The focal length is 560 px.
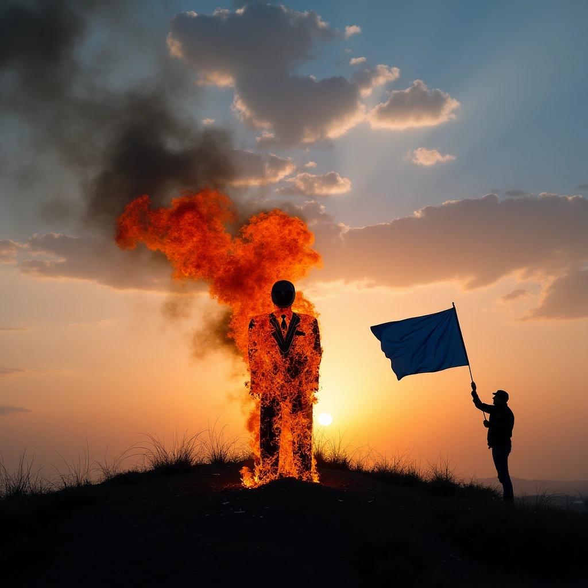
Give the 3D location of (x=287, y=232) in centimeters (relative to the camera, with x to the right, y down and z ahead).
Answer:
(-16, -152, 1385)

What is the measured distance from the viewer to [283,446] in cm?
1156

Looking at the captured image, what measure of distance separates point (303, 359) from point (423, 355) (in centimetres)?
250

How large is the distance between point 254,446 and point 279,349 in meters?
2.44

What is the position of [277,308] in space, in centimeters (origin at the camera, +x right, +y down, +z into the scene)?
(-35, 30, 1156)

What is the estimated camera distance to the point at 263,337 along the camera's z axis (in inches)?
448

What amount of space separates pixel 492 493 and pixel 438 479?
1.22 metres

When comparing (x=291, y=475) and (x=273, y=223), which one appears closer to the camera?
(x=291, y=475)

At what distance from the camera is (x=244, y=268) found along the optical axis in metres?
14.0

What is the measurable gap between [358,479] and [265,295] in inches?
194

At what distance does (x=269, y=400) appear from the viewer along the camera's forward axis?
11.4 metres

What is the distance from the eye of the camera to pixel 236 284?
14039mm

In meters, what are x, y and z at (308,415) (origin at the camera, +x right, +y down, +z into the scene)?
(0.30, 2.52, 11.56)

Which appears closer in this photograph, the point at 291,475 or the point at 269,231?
the point at 291,475

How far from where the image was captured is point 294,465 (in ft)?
37.9

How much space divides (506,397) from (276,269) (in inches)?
236

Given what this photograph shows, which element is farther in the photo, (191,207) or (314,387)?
(191,207)

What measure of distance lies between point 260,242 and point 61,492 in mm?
7129

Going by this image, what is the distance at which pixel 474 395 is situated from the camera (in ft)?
38.6

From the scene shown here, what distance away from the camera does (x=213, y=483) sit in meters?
12.2

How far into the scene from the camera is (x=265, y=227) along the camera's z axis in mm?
13984
